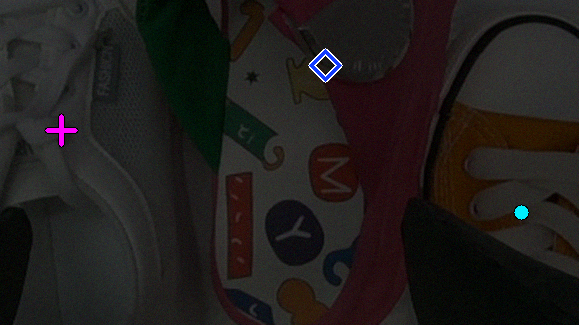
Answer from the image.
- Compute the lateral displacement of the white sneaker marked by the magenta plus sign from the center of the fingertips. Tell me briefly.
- From here, 0.060 metres to the left.
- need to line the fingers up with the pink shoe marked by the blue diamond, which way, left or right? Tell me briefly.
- Hmm, right.
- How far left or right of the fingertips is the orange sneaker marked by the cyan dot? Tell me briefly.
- Something like 0.110 metres to the right.
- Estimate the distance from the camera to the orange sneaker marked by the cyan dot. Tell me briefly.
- It's about 0.237 metres away.
